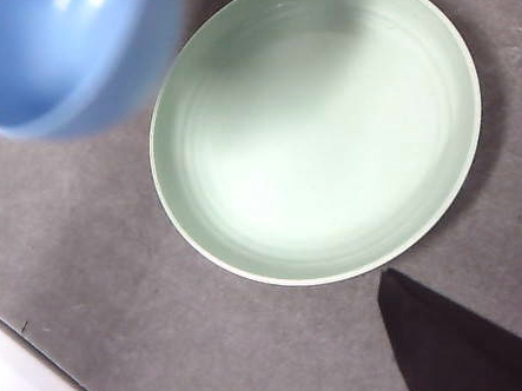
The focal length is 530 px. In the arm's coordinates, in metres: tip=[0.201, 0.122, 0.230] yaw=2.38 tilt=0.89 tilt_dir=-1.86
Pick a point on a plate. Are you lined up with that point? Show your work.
Plate: at (316, 126)
Going straight down, the gripper lands at: (371, 343)
Gap right in the image ≈ -0.015 m
Gap up in the image ≈ 0.130 m
Image right, in the arm's axes = (cos(yaw), sin(yaw)) = (cos(2.38), sin(2.38)) = (-0.724, 0.690)
Image up, in the arm's axes = (-sin(yaw), cos(yaw)) = (-0.690, -0.724)
Move = gap right × image right + gap up × image up = -0.015 × (-0.724, 0.690) + 0.130 × (-0.690, -0.724) = (-0.079, -0.104) m
Target = tip + move = (0.201, 0.122) + (-0.079, -0.104) = (0.122, 0.018) m
Distance to move = √((-0.079)² + (-0.104)²) = 0.131 m
Lined up (within 0.02 m)? 0.131 ≥ 0.02, so no
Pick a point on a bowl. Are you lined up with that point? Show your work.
Bowl: at (74, 33)
Going straight down, the gripper lands at: (371, 343)
Gap right in the image ≈ -0.154 m
Gap up in the image ≈ 0.200 m
Image right, in the arm's axes = (cos(yaw), sin(yaw)) = (cos(2.38), sin(2.38)) = (-0.724, 0.690)
Image up, in the arm's axes = (-sin(yaw), cos(yaw)) = (-0.690, -0.724)
Move = gap right × image right + gap up × image up = -0.154 × (-0.724, 0.690) + 0.200 × (-0.690, -0.724) = (-0.027, -0.251) m
Target = tip + move = (0.201, 0.122) + (-0.027, -0.251) = (0.174, -0.129) m
Distance to move = √((-0.027)² + (-0.251)²) = 0.252 m
Lined up (within 0.02 m)? 0.252 ≥ 0.02, so no
